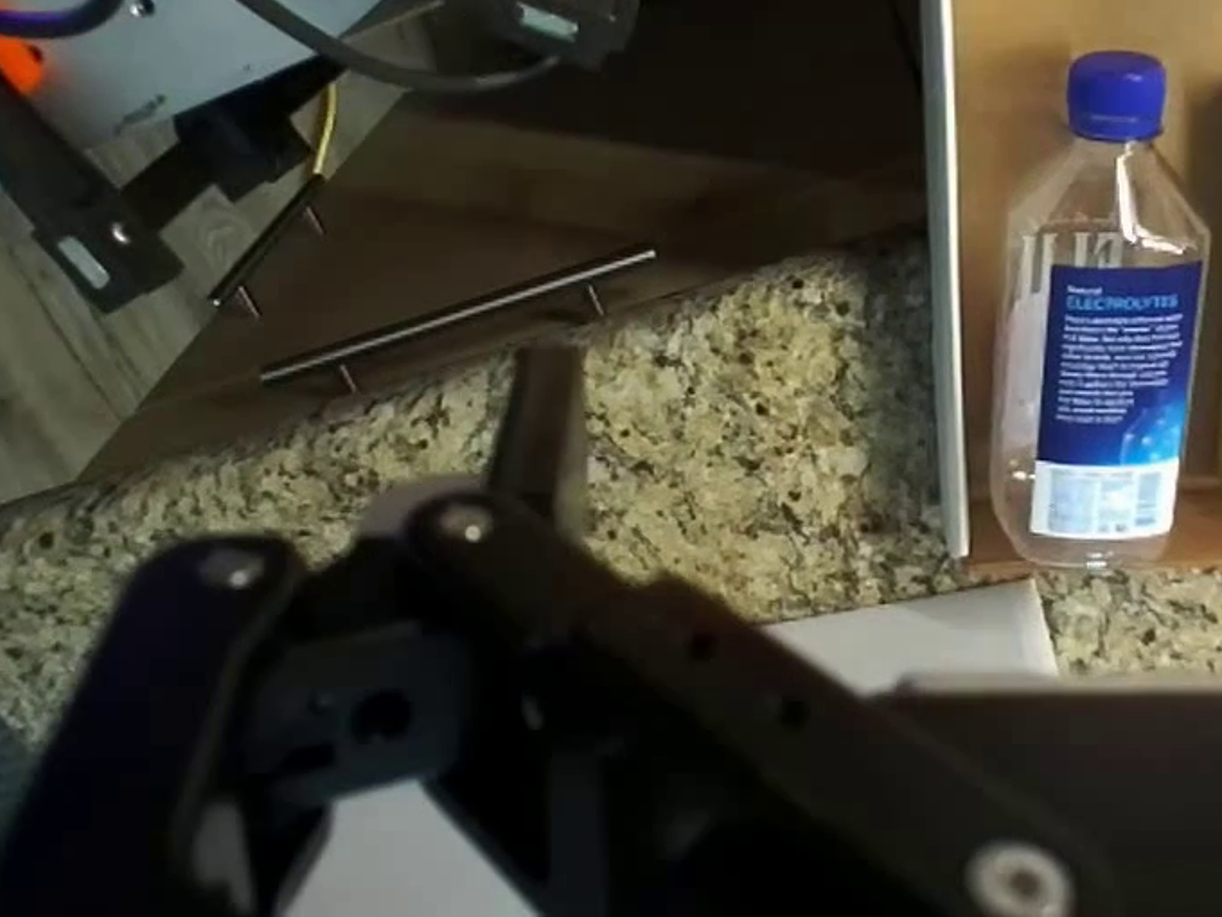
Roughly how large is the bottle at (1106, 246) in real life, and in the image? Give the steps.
Actual size ≈ 18.0 cm
Edges: (1084, 565), (1120, 52)
Size in the image = sqrt((1120 - 1084)^2 + (565 - 52)^2) = 514 px
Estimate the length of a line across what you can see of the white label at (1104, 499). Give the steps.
Actual size ≈ 4.9 cm
Edges: (1032, 499), (1174, 499)
Size in the image = 1174 - 1032 = 142 px
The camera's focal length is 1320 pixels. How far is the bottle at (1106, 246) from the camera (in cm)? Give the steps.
Depth = focal length * actual size / size in the image = 1320 * 18.0 / 514 = 46.2 cm
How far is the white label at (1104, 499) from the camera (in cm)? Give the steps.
Depth = focal length * actual size / size in the image = 1320 * 4.9 / 142 = 45.5 cm
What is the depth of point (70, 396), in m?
1.531
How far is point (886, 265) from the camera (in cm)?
50.3
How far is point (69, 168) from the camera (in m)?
0.398
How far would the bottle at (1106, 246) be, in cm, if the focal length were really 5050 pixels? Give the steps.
Depth = focal length * actual size / size in the image = 5050 * 18.0 / 514 = 176.8 cm
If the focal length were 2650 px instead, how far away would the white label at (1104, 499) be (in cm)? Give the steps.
Depth = focal length * actual size / size in the image = 2650 * 4.9 / 142 = 91.4 cm
